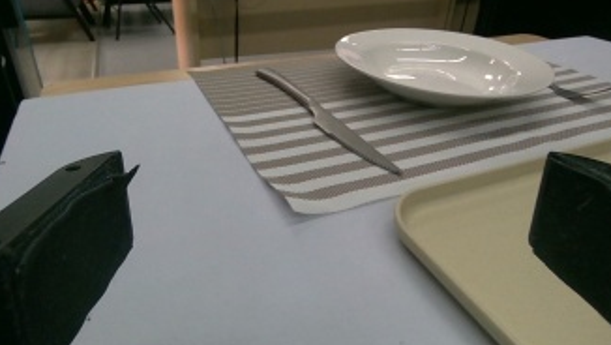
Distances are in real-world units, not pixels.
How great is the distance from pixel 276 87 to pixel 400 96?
12.6 cm

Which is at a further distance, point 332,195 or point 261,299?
point 332,195

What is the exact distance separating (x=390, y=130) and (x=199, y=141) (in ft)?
0.527

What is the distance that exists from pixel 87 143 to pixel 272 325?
0.216 m

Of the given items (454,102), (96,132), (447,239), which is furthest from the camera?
(454,102)

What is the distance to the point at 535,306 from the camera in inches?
7.84

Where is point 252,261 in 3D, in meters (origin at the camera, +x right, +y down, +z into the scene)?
(-0.028, 0.047, 0.215)

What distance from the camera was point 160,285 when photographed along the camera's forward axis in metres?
0.197

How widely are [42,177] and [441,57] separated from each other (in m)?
0.428

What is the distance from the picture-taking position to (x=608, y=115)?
0.405 m

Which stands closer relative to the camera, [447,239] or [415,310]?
[415,310]

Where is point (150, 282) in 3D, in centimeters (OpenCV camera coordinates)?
(-7.6, 5.4, 19.8)

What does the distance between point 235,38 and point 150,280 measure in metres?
1.480

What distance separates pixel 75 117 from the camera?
34.0 centimetres

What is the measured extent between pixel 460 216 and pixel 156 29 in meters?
3.352

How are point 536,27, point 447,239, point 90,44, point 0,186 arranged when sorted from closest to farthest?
point 447,239 → point 0,186 → point 536,27 → point 90,44

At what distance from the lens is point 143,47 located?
2722 millimetres

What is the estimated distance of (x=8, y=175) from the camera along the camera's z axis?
10.41 inches

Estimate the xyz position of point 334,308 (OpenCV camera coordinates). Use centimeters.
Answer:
(1.3, 6.4, 19.4)

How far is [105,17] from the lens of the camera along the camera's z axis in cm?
317.1

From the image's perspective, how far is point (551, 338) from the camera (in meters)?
0.185

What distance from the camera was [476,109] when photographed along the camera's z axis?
0.401 metres

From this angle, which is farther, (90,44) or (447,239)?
(90,44)
